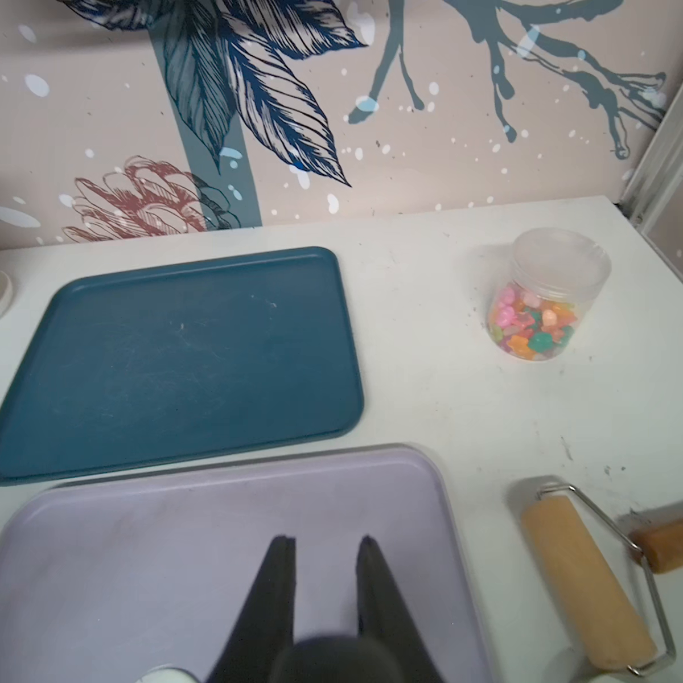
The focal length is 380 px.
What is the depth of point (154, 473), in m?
0.36
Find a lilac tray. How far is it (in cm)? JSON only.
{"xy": [125, 563], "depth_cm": 31.4}
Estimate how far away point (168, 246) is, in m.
0.58
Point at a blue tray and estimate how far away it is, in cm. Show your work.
Pixel: (186, 361)
Opposite edges: (9, 387), (351, 336)
Size in the image = sqrt((351 - 9)^2 + (387 - 336)^2) = 346 px
True size: about 38.3 cm
Distance = focal length * true size / size in the image = 380 * 38.3 / 346 = 42.1 cm
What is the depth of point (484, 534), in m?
0.31
